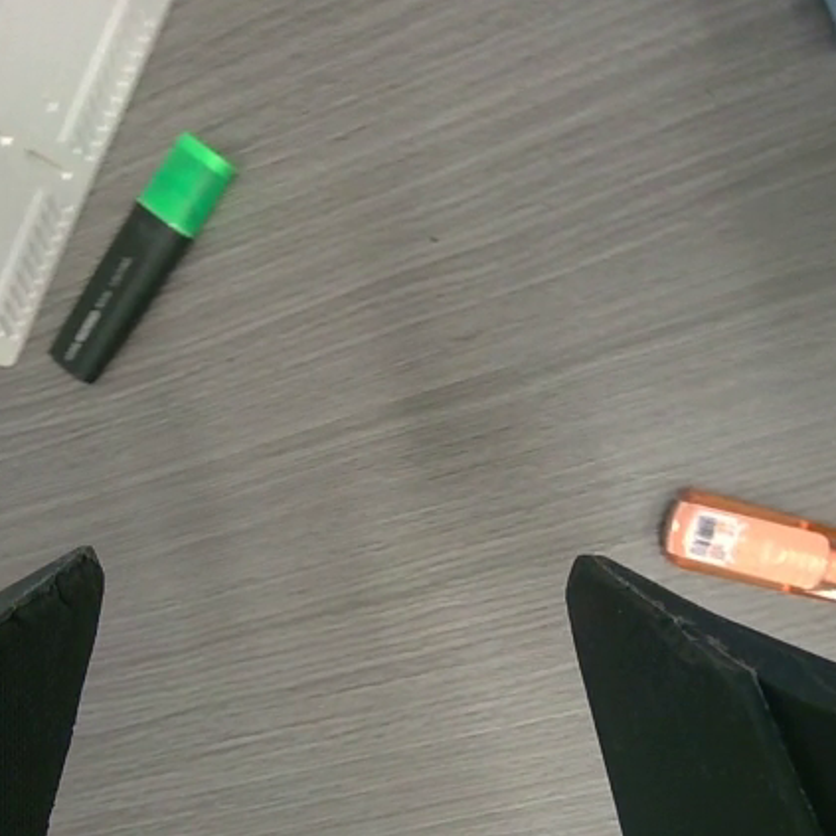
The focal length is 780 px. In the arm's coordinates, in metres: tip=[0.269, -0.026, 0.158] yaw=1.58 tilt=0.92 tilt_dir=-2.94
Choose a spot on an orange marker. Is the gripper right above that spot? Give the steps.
Orange marker: at (716, 534)
Spot straight below the gripper: (441, 522)
Gap right in the image ≈ 0.093 m
Gap up in the image ≈ -0.003 m
Image right, in the arm's axes = (cos(yaw), sin(yaw)) = (cos(1.58), sin(1.58)) = (-0.009, 1.000)
Image up, in the arm's axes = (-sin(yaw), cos(yaw)) = (-1.000, -0.009)
Move = gap right × image right + gap up × image up = 0.093 × (-0.009, 1.000) + (-0.003) × (-1.000, -0.009) = (0.002, 0.093) m
Target = tip + move = (0.269, -0.026) + (0.002, 0.093) = (0.271, 0.067) m
Length of the move = √(0.002² + 0.093²) = 0.093 m
Lined up (within 0.02 m)? 0.093 ≥ 0.02, so no
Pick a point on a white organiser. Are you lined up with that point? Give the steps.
White organiser: at (22, 93)
Spot straight below the gripper: (441, 522)
Gap right in the image ≈ -0.138 m
Gap up in the image ≈ 0.151 m
Image right, in the arm's axes = (cos(yaw), sin(yaw)) = (cos(1.58), sin(1.58)) = (-0.009, 1.000)
Image up, in the arm's axes = (-sin(yaw), cos(yaw)) = (-1.000, -0.009)
Move = gap right × image right + gap up × image up = -0.138 × (-0.009, 1.000) + 0.151 × (-1.000, -0.009) = (-0.150, -0.139) m
Target = tip + move = (0.269, -0.026) + (-0.150, -0.139) = (0.119, -0.165) m
Length of the move = √((-0.150)² + (-0.139)²) = 0.205 m
Lined up (within 0.02 m)? 0.205 ≥ 0.02, so no
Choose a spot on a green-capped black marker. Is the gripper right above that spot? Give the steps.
Green-capped black marker: at (174, 206)
Spot straight below the gripper: (441, 522)
Gap right in the image ≈ -0.099 m
Gap up in the image ≈ 0.121 m
Image right, in the arm's axes = (cos(yaw), sin(yaw)) = (cos(1.58), sin(1.58)) = (-0.009, 1.000)
Image up, in the arm's axes = (-sin(yaw), cos(yaw)) = (-1.000, -0.009)
Move = gap right × image right + gap up × image up = -0.099 × (-0.009, 1.000) + 0.121 × (-1.000, -0.009) = (-0.120, -0.100) m
Target = tip + move = (0.269, -0.026) + (-0.120, -0.100) = (0.149, -0.126) m
Length of the move = √((-0.120)² + (-0.100)²) = 0.156 m
Lined up (within 0.02 m)? 0.156 ≥ 0.02, so no
